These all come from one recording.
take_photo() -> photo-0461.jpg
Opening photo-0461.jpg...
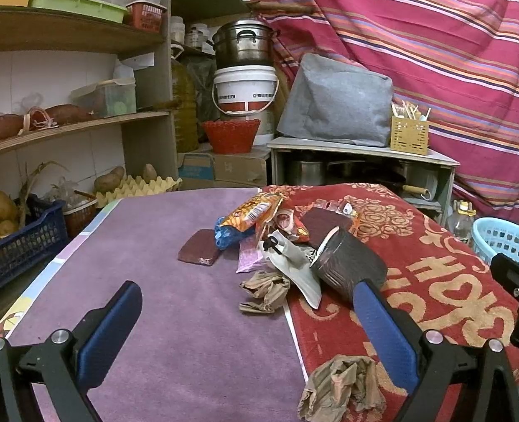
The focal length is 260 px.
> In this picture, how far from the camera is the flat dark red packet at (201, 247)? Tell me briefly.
Maybe 14.4 in.
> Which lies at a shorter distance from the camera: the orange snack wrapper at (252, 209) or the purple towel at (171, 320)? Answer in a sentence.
That's the purple towel.
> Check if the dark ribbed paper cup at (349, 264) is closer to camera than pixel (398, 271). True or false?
true
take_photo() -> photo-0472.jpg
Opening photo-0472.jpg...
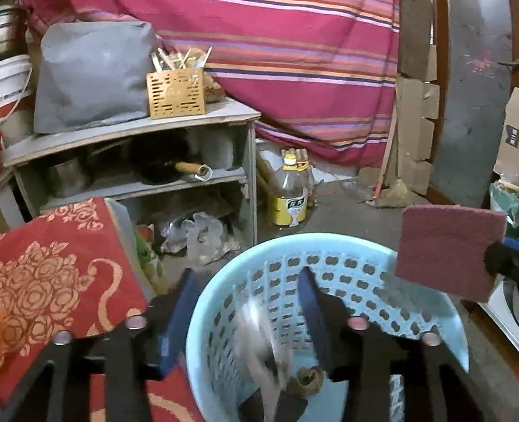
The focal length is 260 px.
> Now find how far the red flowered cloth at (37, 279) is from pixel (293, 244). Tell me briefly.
Around 12.6 in.
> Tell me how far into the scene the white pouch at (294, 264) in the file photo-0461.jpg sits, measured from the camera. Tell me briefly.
About 10.8 in.
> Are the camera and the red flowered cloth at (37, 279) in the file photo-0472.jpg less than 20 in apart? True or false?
true
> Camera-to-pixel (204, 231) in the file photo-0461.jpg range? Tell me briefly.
Depth: 16.3 in.
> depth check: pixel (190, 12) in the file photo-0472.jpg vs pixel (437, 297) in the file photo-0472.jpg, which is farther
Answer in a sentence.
The more distant is pixel (190, 12) in the file photo-0472.jpg.
